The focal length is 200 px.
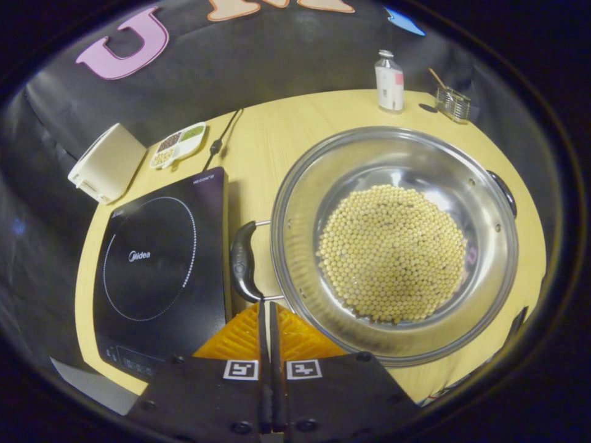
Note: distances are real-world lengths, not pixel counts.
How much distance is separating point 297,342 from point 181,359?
0.203ft

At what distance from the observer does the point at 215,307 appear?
0.510 ft

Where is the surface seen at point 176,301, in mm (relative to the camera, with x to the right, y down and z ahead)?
(-120, 94, 160)

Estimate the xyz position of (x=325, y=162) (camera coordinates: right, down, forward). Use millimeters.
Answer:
(36, -76, 214)

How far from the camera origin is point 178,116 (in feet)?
1.374

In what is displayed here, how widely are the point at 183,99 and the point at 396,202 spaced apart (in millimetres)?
566

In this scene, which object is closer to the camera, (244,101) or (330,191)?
(330,191)

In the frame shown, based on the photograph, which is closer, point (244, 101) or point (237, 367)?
point (237, 367)

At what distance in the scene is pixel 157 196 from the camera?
24.4cm

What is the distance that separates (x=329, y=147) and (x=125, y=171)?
49.8 centimetres

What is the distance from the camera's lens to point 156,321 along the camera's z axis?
0.485 ft

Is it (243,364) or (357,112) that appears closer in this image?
(243,364)

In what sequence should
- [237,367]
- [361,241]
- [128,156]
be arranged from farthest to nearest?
[128,156], [361,241], [237,367]

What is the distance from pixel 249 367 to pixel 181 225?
0.663 ft

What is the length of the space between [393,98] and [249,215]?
0.407m

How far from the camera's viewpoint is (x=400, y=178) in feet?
0.773

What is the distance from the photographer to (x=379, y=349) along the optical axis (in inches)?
5.23

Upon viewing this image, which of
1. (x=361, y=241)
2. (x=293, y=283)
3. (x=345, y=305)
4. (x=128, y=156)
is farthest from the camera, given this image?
(x=128, y=156)

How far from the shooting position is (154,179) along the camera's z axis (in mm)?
363

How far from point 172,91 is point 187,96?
0.049 meters

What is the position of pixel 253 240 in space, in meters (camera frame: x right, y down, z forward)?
(-0.053, 0.028, 0.250)

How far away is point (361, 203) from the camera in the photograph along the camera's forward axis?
0.245 m

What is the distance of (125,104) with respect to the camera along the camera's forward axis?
0.282m
